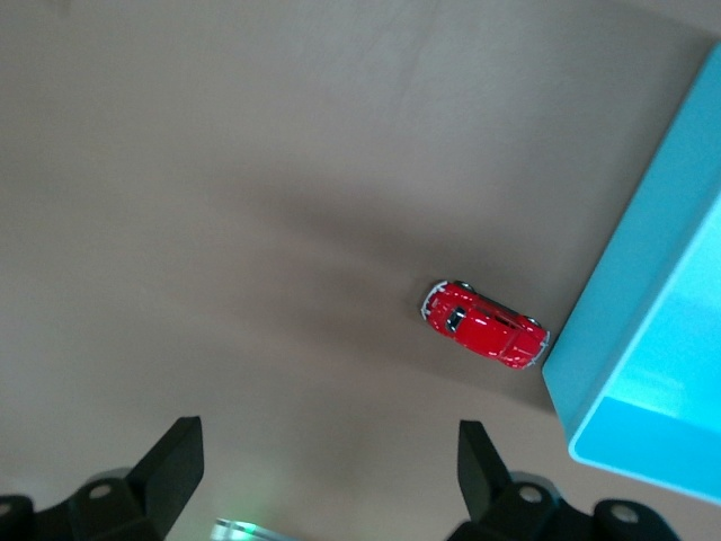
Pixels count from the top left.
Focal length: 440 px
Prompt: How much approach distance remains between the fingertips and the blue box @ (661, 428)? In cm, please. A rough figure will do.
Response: 22

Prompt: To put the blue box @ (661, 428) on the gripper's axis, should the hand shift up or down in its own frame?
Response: down

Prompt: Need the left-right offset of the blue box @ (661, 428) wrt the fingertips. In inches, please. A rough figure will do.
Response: right by 11

